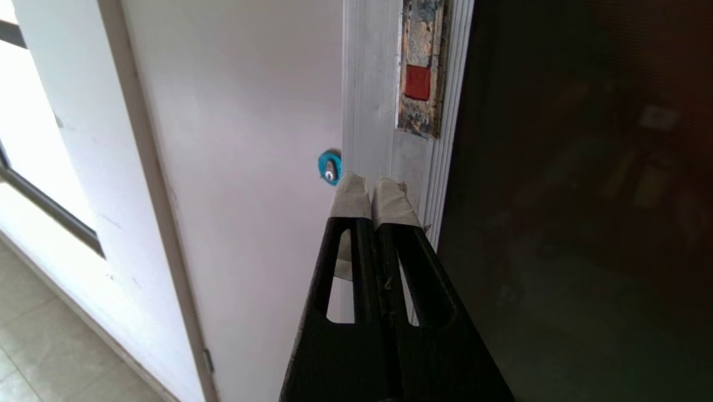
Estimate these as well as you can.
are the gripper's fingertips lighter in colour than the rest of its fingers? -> yes, they're pale
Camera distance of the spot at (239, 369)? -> 111.2 cm
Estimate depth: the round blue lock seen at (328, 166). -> 57.5 cm
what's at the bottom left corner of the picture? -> a tiled floor
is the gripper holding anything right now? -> no, its fingers are closed together and don't seem to be holding anything.
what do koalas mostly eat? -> eucalyptus leaves
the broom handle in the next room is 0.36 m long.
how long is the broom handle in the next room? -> the broom handle is 0.36 m long.
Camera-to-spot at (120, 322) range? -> 154.0 cm
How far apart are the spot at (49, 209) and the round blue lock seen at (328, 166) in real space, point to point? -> 152.7 cm
